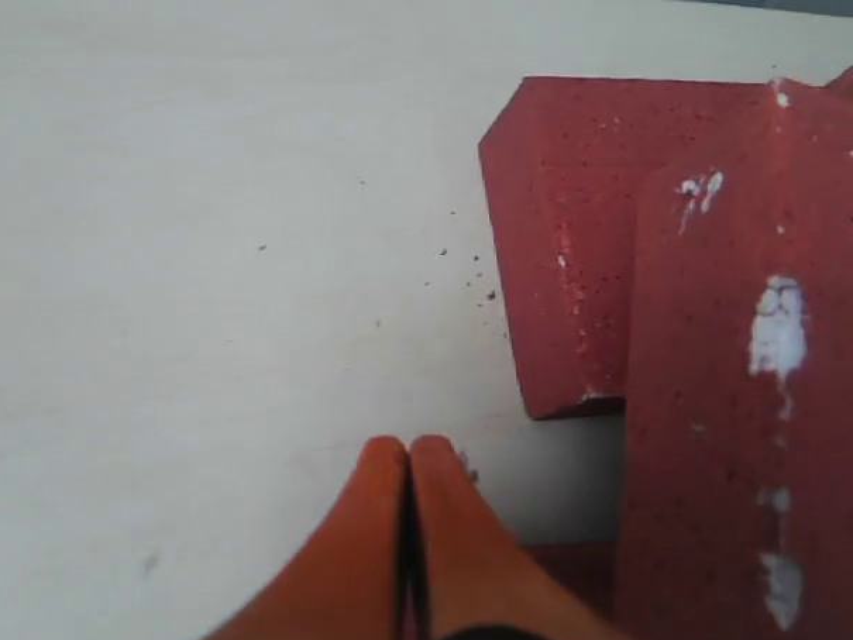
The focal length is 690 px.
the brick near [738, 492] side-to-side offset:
5.7 cm right
